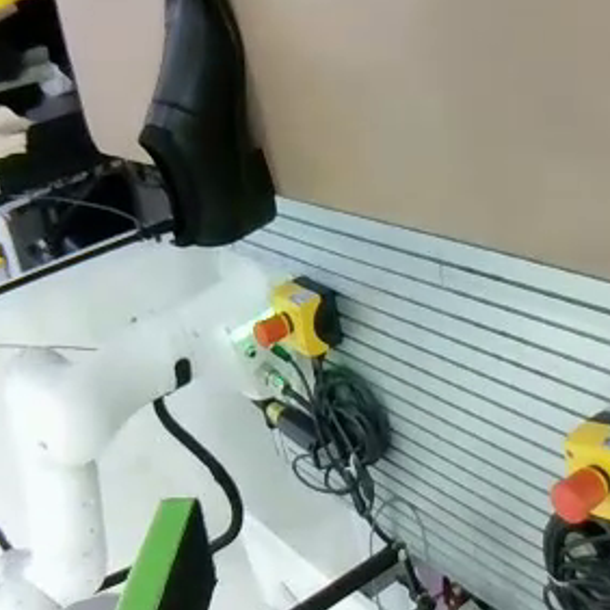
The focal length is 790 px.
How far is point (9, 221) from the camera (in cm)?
309.0
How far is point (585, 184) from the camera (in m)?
0.44
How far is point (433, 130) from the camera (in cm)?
52.6
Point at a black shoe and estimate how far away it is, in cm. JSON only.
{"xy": [195, 137], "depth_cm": 66.1}
